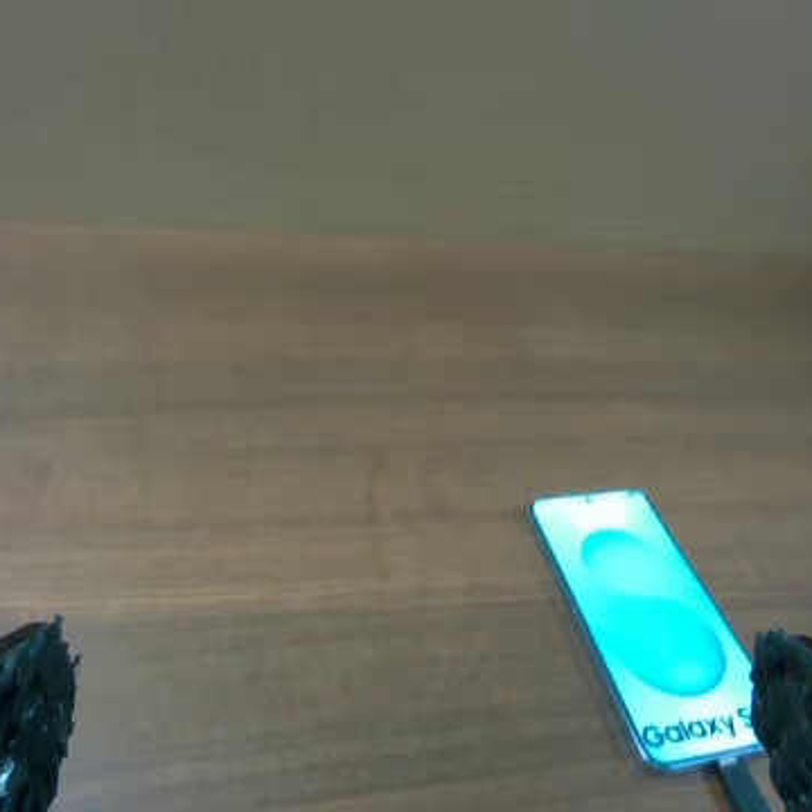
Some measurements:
**Tell me the distance from the viewpoint to the phone.**
Maybe 32.2 cm.

**Side offset from my fingertips to the phone?**
Around 11.0 cm right.

